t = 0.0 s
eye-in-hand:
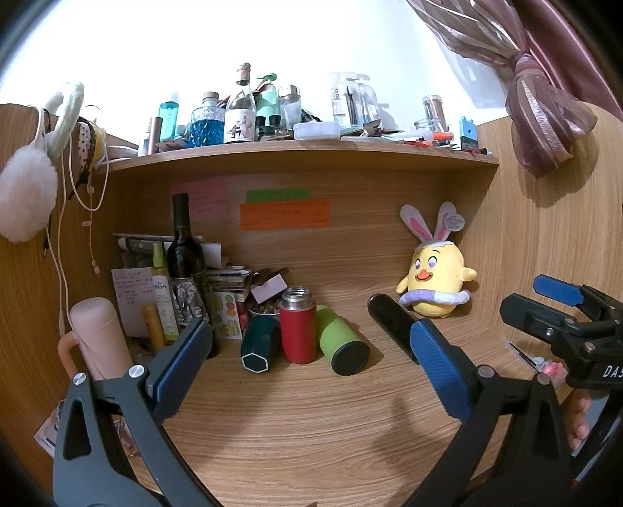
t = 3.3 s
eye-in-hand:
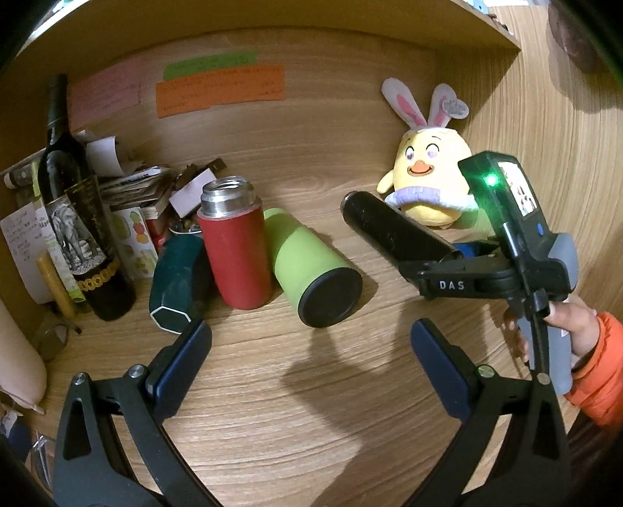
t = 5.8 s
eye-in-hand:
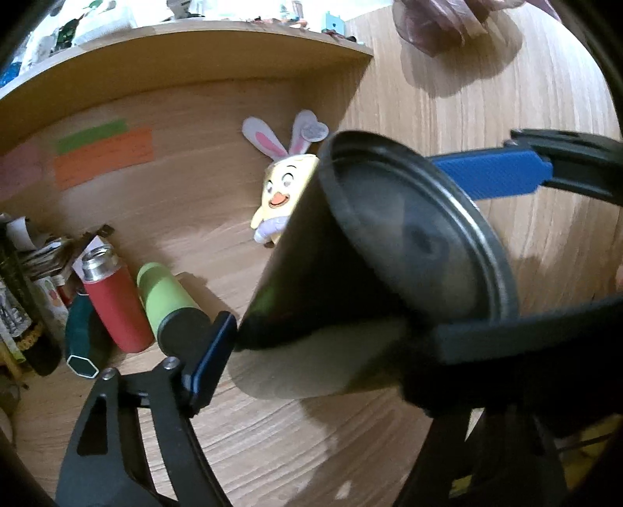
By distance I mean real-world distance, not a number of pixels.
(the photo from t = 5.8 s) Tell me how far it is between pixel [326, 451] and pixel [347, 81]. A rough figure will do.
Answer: ~20 inches
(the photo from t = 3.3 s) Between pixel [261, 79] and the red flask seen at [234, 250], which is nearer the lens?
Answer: Pretty sure it's the red flask seen at [234, 250].
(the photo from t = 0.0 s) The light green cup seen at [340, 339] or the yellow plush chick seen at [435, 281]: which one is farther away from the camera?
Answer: The yellow plush chick.
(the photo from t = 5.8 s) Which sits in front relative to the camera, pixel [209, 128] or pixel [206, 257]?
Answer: That's pixel [209, 128].
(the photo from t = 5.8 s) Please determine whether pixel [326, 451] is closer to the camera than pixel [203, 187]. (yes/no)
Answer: Yes
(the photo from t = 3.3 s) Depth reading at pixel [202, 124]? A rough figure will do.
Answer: Maybe 12 inches.
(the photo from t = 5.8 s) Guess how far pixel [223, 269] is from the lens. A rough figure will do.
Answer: It's about 16 inches away.
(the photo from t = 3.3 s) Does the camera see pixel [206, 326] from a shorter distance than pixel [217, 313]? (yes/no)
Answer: Yes
